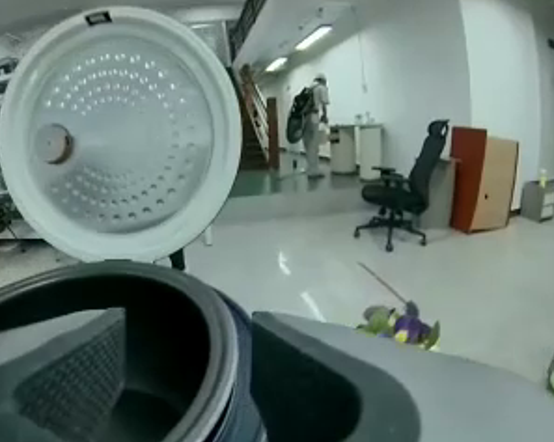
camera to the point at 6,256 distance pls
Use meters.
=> 1.981 meters
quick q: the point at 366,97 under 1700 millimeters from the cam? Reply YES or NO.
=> NO
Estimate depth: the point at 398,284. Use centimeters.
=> 205.1 centimeters
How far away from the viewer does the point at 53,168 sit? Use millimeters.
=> 231 millimeters
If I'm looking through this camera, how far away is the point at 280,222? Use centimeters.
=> 323.4 centimeters
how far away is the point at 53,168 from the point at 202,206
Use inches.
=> 6.7 inches
